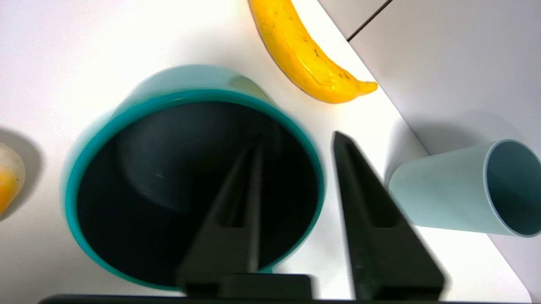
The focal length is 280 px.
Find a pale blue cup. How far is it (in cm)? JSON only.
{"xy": [465, 190], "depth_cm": 20.8}
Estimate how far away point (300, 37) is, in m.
0.26
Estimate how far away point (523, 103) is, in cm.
22.4
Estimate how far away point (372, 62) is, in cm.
31.1
